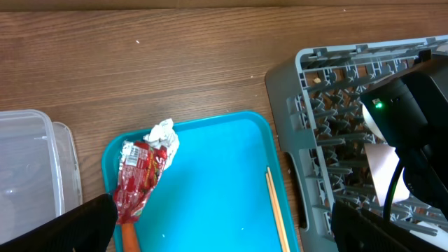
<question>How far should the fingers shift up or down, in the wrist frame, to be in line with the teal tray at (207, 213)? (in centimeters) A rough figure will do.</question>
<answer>Down by 25 centimeters</answer>
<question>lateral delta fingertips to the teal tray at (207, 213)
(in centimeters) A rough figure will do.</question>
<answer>Left by 3 centimeters</answer>
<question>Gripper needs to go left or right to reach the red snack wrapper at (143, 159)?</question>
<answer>Left</answer>
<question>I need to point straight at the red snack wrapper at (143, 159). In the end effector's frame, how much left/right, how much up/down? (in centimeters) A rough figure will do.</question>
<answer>Left by 13 centimeters and down by 13 centimeters</answer>
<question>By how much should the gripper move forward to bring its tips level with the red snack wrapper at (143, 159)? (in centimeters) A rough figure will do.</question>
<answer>23 centimeters</answer>
